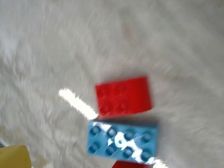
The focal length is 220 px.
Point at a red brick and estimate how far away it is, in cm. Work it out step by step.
Position in the image: (122, 95)
Edges: (96, 101), (150, 93)
Apparent size = sqrt((150 - 96)^2 + (101 - 93)^2) = 55 px
True size: about 4.9 cm
Distance from the camera = focal length * true size / apparent size = 220 * 4.9 / 55 = 19.6 cm
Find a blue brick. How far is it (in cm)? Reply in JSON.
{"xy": [122, 138], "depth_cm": 19.5}
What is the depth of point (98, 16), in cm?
22.0
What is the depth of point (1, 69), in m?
0.246
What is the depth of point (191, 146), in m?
0.202
